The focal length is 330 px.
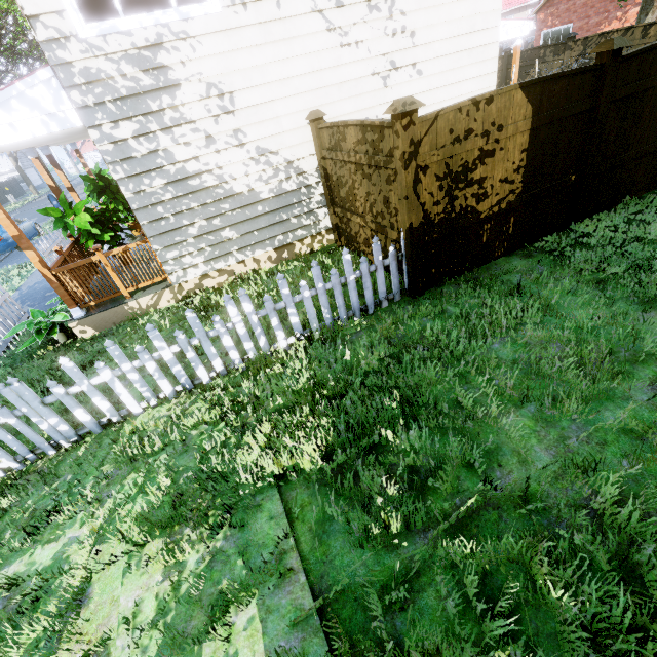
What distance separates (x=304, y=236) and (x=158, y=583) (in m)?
6.13

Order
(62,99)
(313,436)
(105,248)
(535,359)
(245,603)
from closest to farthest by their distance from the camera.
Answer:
(245,603) → (313,436) → (535,359) → (62,99) → (105,248)

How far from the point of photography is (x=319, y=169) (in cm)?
646

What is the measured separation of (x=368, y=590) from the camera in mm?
2238

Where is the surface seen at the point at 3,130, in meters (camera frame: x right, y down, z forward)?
(-4.61, -2.81, 4.66)

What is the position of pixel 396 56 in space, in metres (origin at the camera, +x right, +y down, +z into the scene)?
(1.29, -5.13, 6.21)

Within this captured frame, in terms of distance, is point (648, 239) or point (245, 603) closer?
point (245, 603)

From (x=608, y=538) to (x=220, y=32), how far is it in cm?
754

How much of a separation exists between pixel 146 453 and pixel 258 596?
2111 mm

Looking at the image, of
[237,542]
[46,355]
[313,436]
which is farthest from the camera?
[46,355]

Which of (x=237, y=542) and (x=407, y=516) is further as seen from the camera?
(x=237, y=542)

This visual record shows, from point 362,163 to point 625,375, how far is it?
4.19 metres

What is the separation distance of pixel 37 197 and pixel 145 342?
47267 mm

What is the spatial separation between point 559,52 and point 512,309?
51.4ft

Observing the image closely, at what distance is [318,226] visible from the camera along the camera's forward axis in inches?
283

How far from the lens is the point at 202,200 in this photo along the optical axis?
6.04 metres

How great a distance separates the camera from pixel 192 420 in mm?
3842

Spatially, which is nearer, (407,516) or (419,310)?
(407,516)

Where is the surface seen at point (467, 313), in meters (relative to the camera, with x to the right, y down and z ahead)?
(1.91, -0.20, 4.50)

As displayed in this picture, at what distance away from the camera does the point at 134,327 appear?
237 inches

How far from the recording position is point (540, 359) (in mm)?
3602

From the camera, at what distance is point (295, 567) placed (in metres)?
2.49

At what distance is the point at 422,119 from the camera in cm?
382
